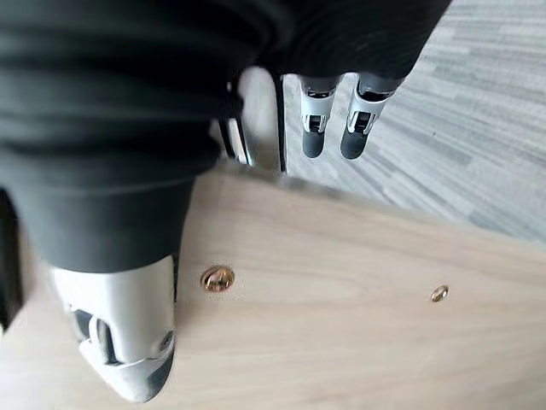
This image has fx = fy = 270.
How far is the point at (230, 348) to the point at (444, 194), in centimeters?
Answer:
87.3
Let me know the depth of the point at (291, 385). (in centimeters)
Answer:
16.8
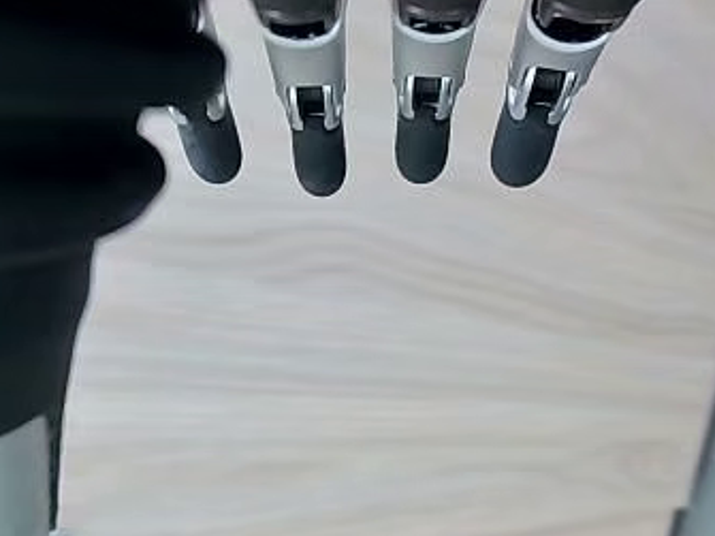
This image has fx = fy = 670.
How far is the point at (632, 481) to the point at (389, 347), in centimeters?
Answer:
35.6
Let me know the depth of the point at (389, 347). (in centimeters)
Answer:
42.0
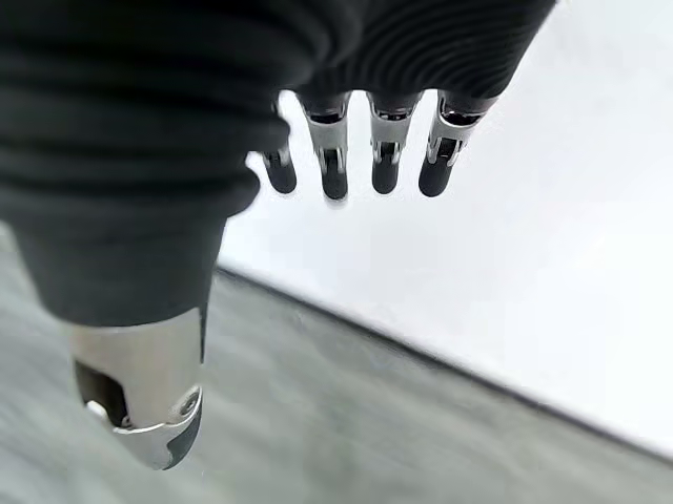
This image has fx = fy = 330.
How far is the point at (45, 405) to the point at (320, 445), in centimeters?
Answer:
51.9
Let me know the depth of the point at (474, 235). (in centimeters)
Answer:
55.5
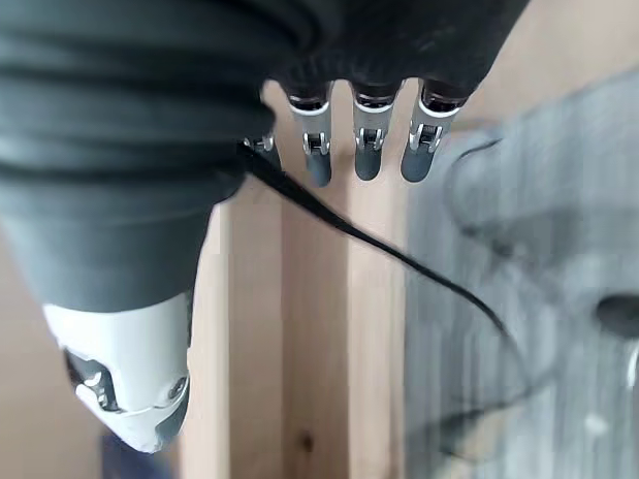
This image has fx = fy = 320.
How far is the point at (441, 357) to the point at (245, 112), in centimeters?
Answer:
73.5
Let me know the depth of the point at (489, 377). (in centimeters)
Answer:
63.0
